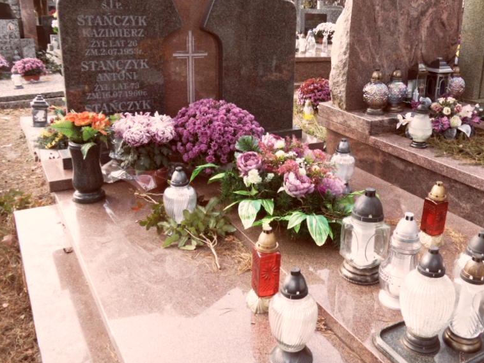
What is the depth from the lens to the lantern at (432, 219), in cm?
173.3
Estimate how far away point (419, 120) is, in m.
2.579
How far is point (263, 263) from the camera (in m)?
1.360
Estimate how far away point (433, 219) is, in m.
1.685
